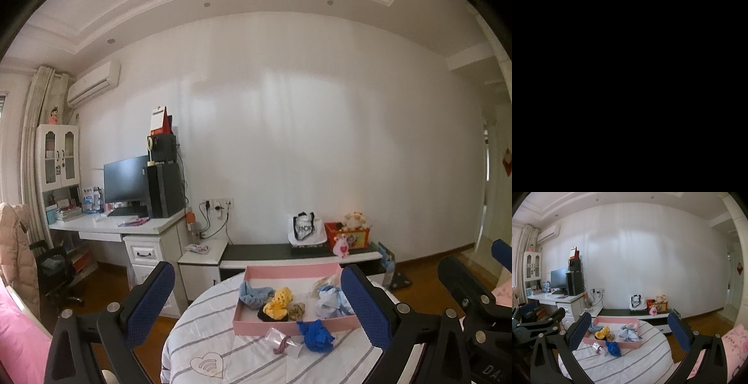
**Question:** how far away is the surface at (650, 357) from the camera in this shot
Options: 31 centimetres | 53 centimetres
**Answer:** 31 centimetres

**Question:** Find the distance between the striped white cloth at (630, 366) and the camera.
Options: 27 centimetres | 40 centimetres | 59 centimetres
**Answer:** 27 centimetres

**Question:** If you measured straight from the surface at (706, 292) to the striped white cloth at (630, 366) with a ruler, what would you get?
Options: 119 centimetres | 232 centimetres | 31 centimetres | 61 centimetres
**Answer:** 232 centimetres

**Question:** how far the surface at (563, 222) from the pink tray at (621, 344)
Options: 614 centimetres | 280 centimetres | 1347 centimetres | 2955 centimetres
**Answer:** 280 centimetres

